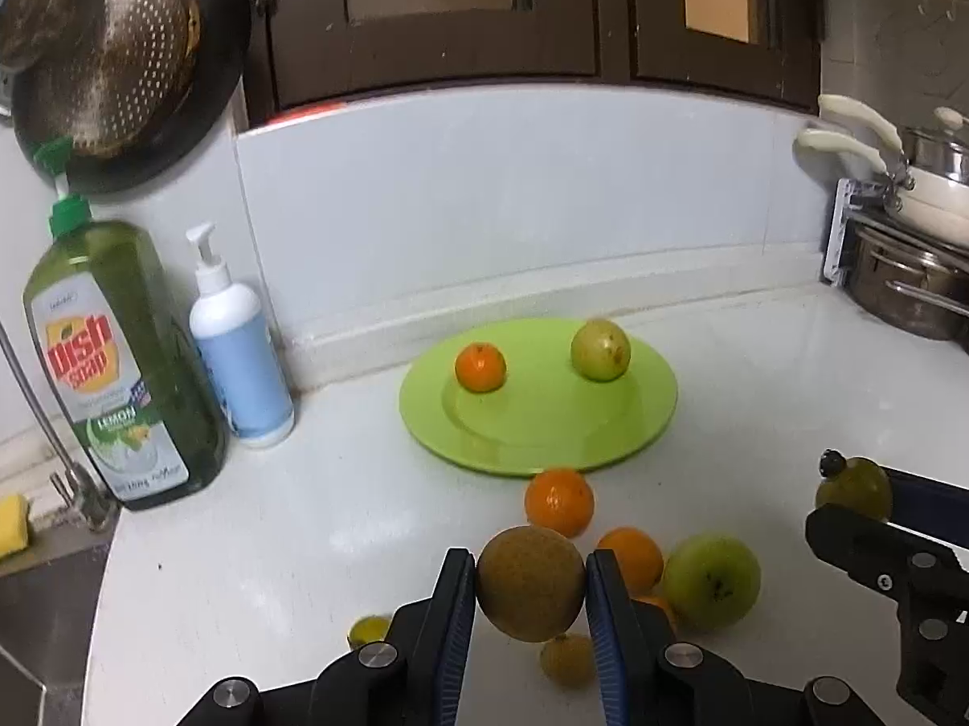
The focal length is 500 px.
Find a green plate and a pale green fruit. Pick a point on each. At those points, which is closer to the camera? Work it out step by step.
Green plate: pixel (535, 446), depth ≈ 34.8 cm
Pale green fruit: pixel (600, 350), depth ≈ 38.5 cm
Compare the depths: 34.8 < 38.5
Closer: green plate
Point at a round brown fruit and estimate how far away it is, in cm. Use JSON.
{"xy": [530, 593], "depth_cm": 11.0}
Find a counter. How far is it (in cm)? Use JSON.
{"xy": [293, 582], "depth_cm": 26.8}
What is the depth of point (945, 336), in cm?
48.5
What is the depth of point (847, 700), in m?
0.060
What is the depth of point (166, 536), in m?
0.296
